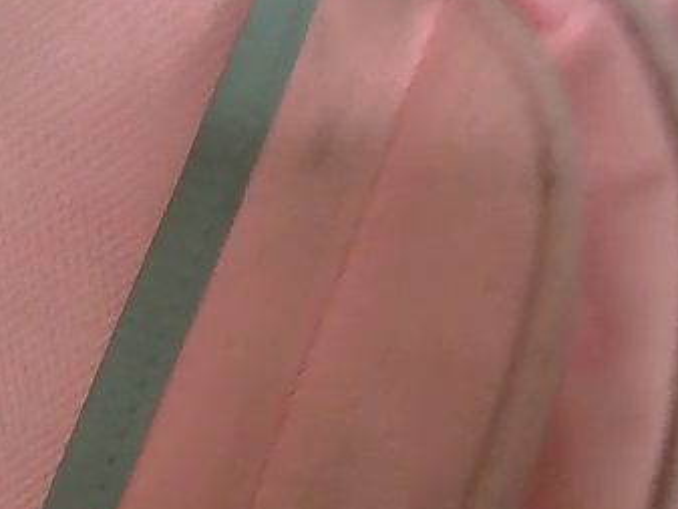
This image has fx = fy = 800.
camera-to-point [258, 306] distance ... 12 cm
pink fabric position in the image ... [375, 310]
